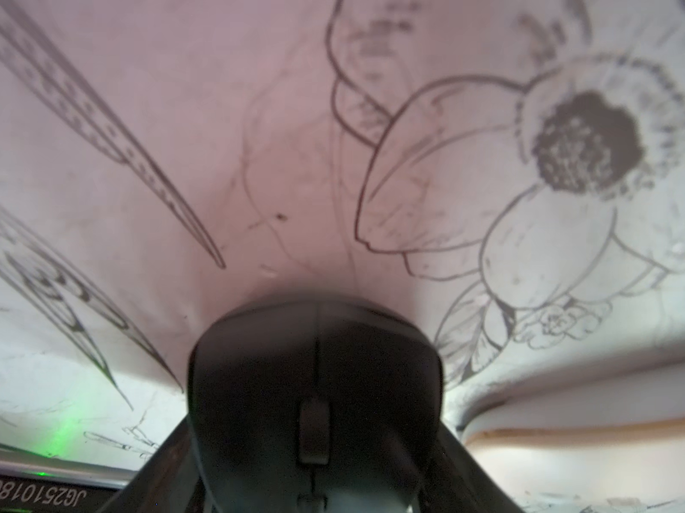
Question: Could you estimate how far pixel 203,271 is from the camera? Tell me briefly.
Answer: About 6.3 cm from the camera.

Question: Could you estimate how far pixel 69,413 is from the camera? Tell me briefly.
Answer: About 9.3 cm from the camera.

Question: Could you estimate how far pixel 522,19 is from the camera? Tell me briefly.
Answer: About 4.4 cm from the camera.

